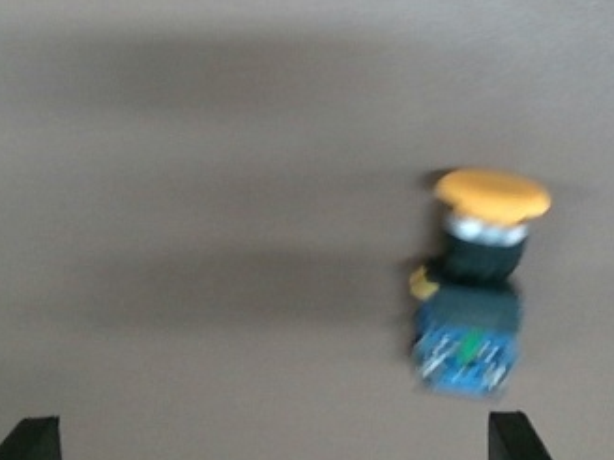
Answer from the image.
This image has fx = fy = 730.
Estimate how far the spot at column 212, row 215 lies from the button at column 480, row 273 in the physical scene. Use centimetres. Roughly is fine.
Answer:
11
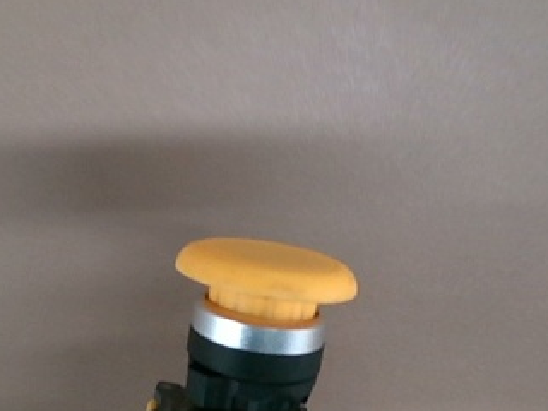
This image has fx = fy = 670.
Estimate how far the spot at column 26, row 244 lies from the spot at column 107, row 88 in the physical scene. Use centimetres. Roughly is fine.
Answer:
6
